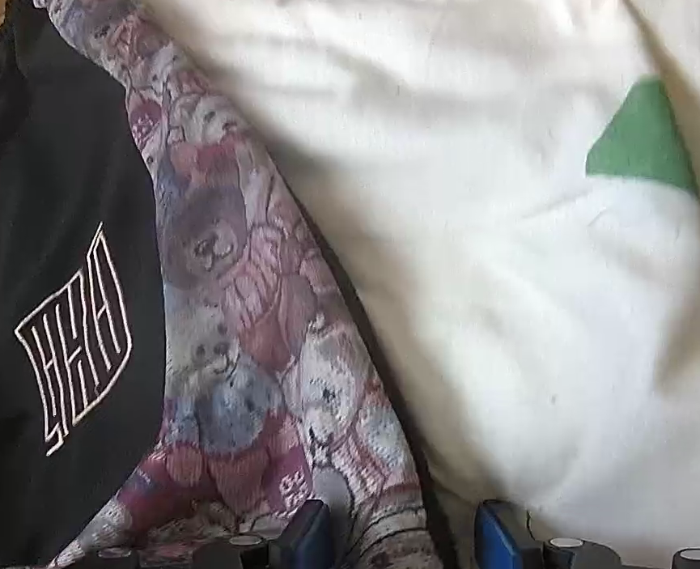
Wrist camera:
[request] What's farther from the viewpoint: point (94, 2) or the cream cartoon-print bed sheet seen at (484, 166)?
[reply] Probably point (94, 2).
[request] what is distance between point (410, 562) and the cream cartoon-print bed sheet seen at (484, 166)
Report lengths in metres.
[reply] That's roughly 0.113 m.
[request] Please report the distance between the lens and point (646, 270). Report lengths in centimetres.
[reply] Maybe 13.2 cm.
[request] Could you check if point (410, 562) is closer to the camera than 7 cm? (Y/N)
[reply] N
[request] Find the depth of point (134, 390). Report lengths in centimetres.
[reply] 22.2 cm.
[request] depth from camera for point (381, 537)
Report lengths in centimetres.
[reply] Depth: 13.7 cm.
